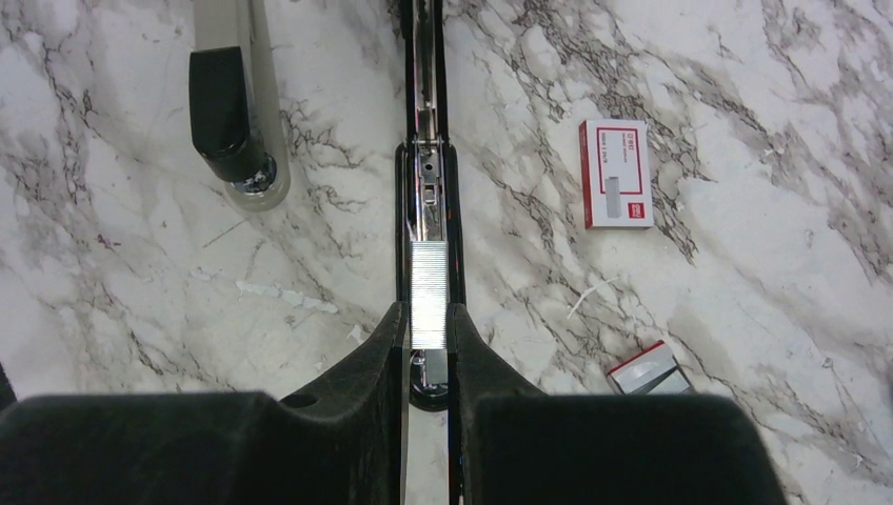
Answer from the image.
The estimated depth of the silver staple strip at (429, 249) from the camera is sixteen centimetres.
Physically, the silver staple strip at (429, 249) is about four centimetres in length.
